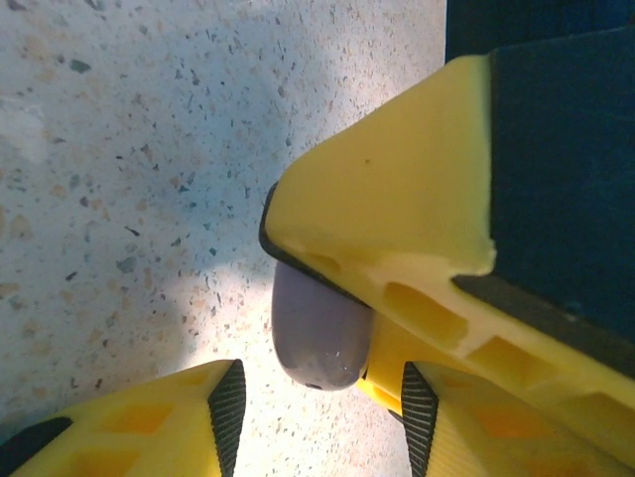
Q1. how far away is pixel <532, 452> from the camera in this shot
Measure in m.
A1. 0.055m.

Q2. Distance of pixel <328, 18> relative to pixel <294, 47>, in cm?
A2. 4.0cm.

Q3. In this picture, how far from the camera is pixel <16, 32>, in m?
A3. 0.061m.

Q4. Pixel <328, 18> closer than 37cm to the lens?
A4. Yep.

